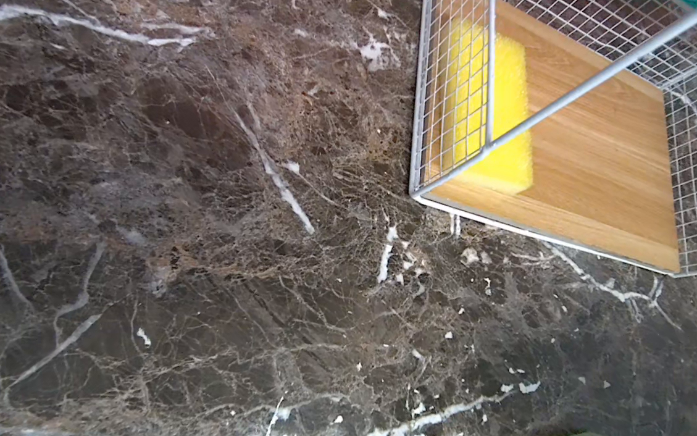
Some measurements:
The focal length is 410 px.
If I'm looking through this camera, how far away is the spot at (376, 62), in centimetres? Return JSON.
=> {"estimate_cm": 32}
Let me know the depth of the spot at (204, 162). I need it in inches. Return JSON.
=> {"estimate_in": 10}
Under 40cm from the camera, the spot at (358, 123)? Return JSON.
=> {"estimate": true}
